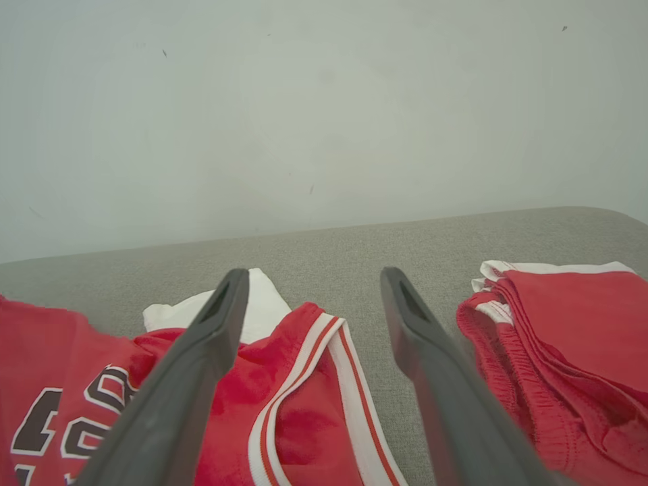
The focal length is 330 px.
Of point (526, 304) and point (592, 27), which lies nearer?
point (526, 304)

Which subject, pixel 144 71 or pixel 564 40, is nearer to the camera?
pixel 564 40

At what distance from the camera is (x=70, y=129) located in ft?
1.774

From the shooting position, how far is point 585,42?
1.399 ft

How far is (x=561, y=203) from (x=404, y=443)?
0.531m

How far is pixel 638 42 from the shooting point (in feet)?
1.376

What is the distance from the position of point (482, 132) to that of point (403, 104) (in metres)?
0.129

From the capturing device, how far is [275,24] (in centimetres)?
44.4

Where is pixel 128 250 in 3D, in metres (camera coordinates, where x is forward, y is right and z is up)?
(0.478, -0.285, -0.011)

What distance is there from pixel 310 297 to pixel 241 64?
365mm

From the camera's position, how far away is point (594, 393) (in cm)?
17.1

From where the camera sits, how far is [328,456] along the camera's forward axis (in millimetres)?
173

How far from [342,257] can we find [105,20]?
47.7 cm

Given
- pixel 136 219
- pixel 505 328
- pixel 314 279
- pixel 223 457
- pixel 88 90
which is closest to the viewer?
pixel 223 457

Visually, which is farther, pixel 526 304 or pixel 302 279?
pixel 302 279

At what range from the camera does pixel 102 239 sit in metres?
0.657

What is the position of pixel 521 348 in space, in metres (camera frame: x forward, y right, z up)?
(0.200, 0.121, -0.065)

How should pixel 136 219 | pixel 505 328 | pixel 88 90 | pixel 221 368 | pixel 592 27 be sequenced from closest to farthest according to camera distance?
1. pixel 221 368
2. pixel 505 328
3. pixel 592 27
4. pixel 88 90
5. pixel 136 219

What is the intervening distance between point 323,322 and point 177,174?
461 mm

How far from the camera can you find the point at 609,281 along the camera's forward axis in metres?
0.244

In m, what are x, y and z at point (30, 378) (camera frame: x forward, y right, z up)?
(0.228, -0.210, -0.097)

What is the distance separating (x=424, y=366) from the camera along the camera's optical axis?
0.077 metres

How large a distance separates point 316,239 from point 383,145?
8.14 inches
